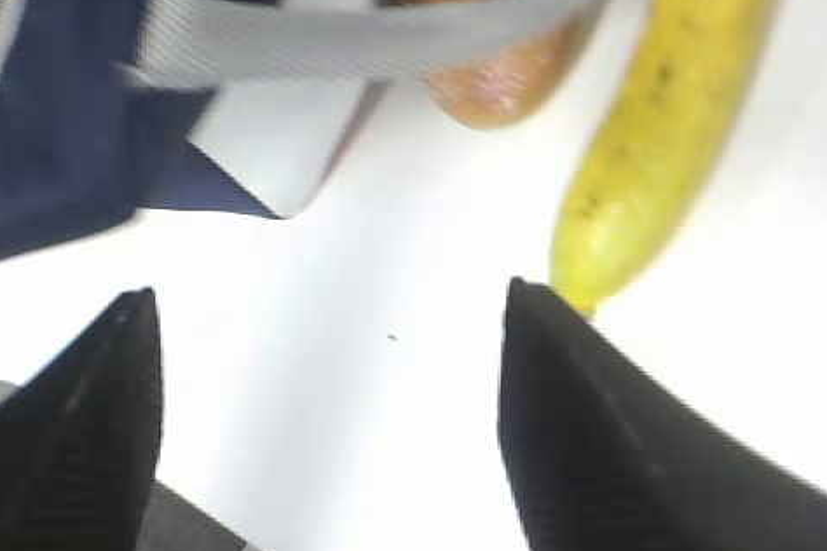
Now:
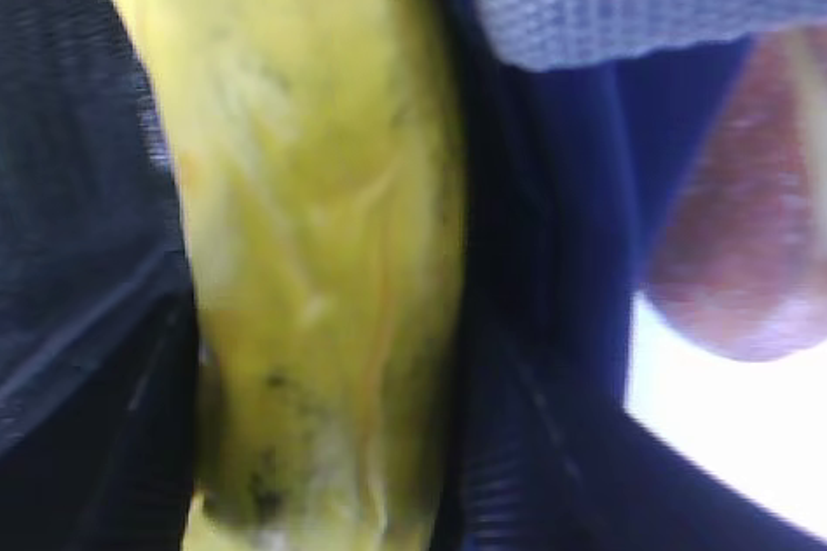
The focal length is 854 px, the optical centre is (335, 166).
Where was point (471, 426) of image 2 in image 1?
on the gripper
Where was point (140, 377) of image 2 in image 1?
on the gripper
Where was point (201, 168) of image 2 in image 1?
out of view
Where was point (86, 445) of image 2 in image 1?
on the gripper
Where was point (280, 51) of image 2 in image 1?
out of view
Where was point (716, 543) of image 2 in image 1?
on the gripper
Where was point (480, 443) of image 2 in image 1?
on the gripper
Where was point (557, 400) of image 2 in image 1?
on the gripper
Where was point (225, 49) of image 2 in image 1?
out of view
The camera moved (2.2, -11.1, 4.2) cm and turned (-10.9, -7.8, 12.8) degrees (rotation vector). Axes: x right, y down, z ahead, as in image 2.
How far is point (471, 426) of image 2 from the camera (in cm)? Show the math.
Match in image 1: it moves with the camera, so can't triangulate
Estimated depth ≈ 10.4 cm
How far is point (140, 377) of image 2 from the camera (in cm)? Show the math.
Match in image 1: it moves with the camera, so can't triangulate
Estimated depth ≈ 9.2 cm
